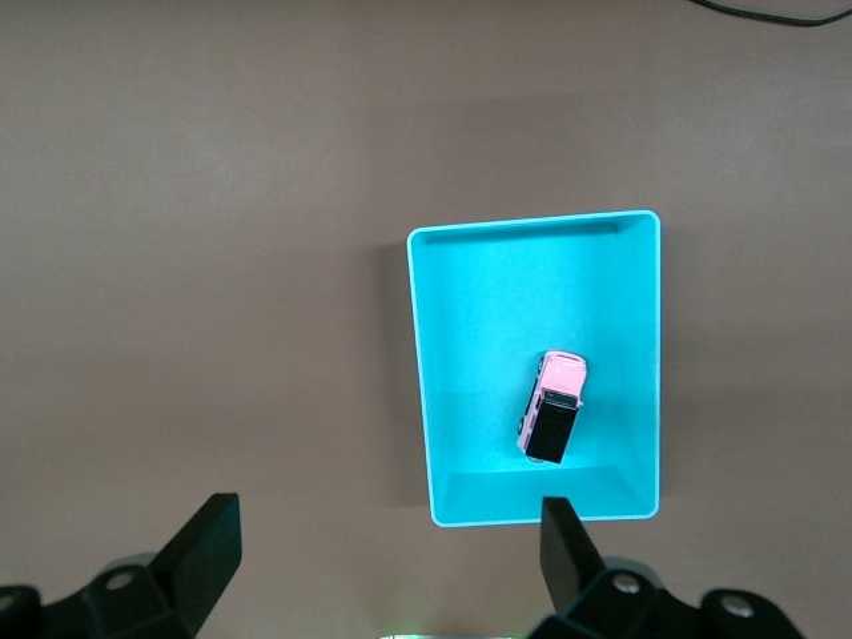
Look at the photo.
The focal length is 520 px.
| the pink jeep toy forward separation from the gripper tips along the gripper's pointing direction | 40 centimeters |
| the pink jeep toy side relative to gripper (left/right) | right |
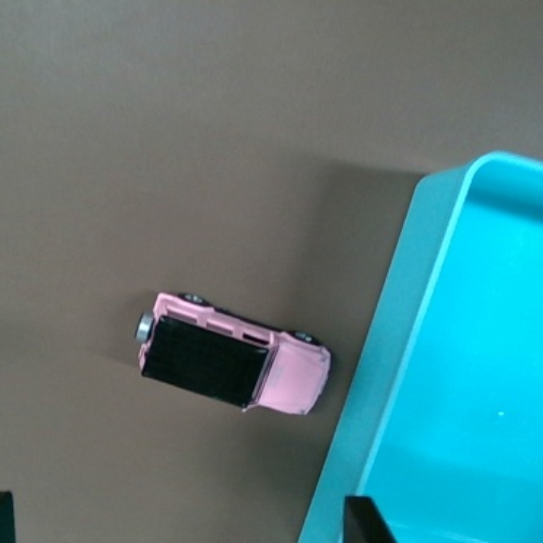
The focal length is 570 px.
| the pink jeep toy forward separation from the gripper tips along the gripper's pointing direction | 18 centimeters |
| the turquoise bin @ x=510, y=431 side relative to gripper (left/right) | right |
